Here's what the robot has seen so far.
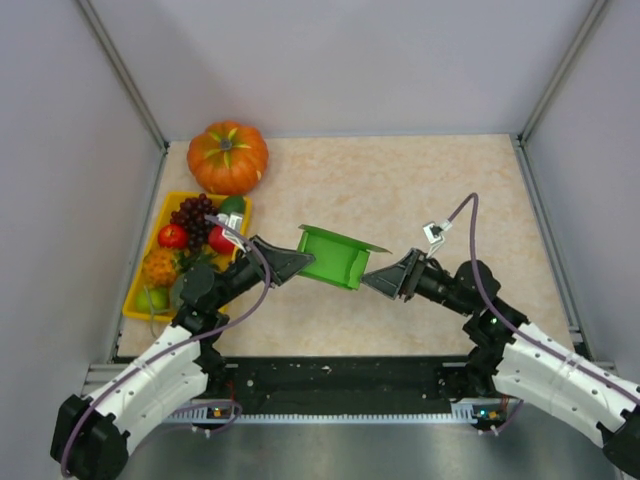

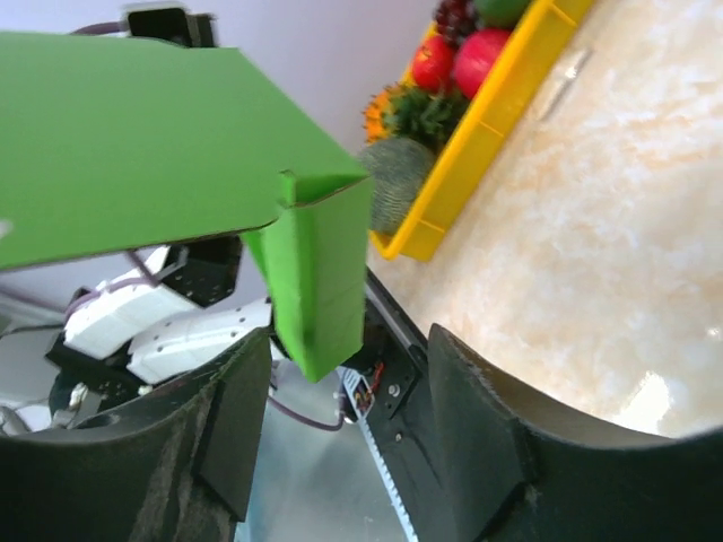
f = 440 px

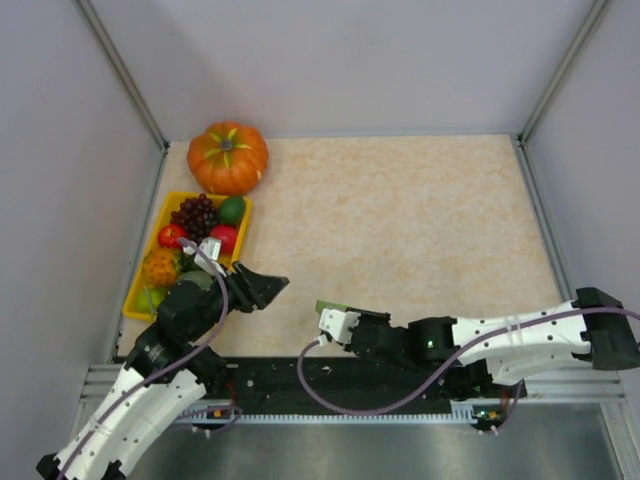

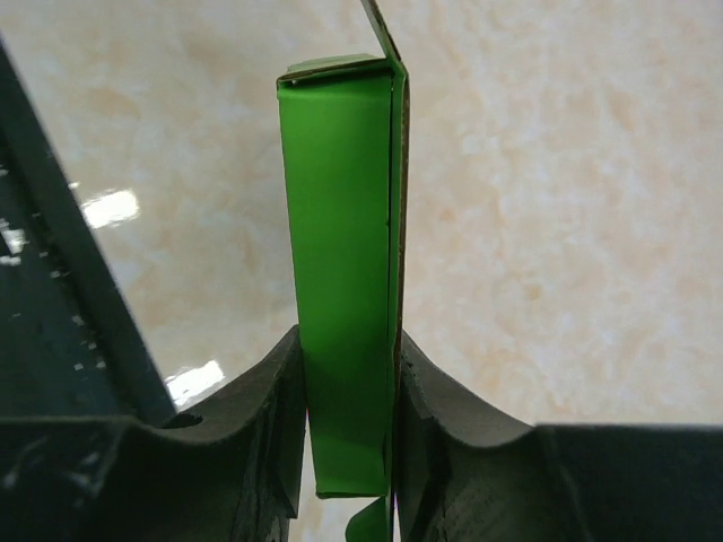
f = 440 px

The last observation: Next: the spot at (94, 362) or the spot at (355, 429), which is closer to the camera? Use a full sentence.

Comparing the spot at (94, 362) with the spot at (355, 429), the nearer to the camera is the spot at (355, 429).

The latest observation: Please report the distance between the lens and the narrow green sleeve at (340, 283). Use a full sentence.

The distance from the camera to the narrow green sleeve at (340, 283) is 4.2 inches.

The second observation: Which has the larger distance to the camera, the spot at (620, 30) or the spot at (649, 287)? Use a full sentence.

Between the spot at (649, 287) and the spot at (620, 30), the one that lies farther from the camera is the spot at (620, 30).

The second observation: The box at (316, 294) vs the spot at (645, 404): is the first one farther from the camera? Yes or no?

No.

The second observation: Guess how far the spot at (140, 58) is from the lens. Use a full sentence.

Relative to the camera, the spot at (140, 58) sits at a depth of 6.7 inches.

